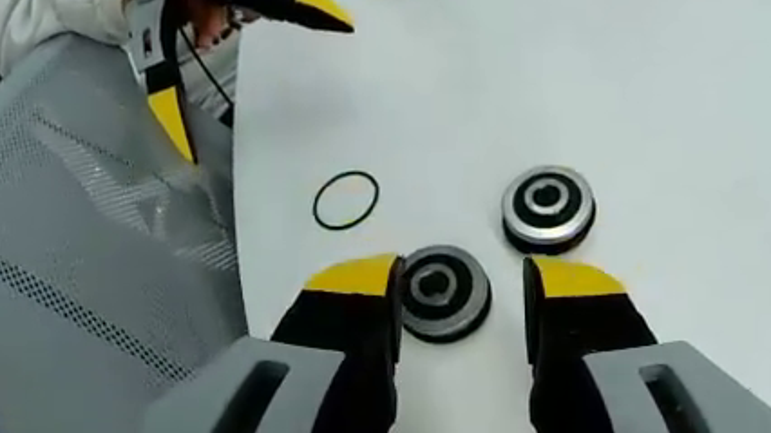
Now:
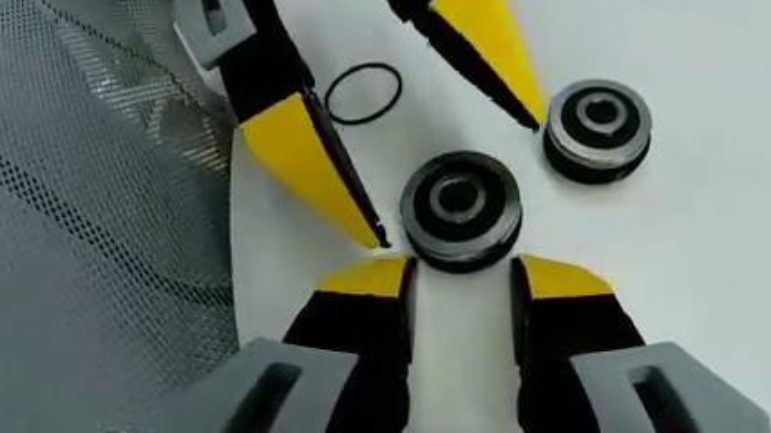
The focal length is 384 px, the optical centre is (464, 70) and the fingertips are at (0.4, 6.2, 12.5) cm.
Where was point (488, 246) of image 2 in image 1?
[463, 322]
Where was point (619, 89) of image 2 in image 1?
[562, 172]
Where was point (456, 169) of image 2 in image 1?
[430, 261]
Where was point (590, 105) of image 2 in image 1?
[537, 192]
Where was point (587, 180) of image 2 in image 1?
[544, 253]
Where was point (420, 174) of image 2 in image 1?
[401, 267]
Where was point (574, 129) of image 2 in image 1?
[525, 215]
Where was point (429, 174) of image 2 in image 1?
[408, 267]
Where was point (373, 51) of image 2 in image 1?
[351, 160]
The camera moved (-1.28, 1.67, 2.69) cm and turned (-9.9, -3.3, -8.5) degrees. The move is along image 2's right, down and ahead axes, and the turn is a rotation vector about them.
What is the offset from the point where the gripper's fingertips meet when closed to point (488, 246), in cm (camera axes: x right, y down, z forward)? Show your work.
In image 1: (463, 322)
Lens distortion: too large to triangulate
Estimated depth ~ 11.1 cm
Right of the camera ~ 0.7 cm
Down from the camera ~ 5.5 cm
From the fingertips = (right, down, depth) - fingertips = (0.7, 5.5, 11.1) - (0.4, 6.2, 12.5) = (0.3, -0.7, -1.4) cm
Is that point where the fingertips would close? yes
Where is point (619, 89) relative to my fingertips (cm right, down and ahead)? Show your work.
In image 1: (562, 172)
Lens distortion: too large to triangulate
Estimated depth ~ 14.7 cm
Right of the camera ~ 6.3 cm
Down from the camera ~ 0.8 cm
From the fingertips = (right, down, depth) - fingertips = (6.3, 0.8, 14.7) - (0.4, 6.2, 12.5) = (5.9, -5.4, 2.2) cm
Is that point where the fingertips would close? no
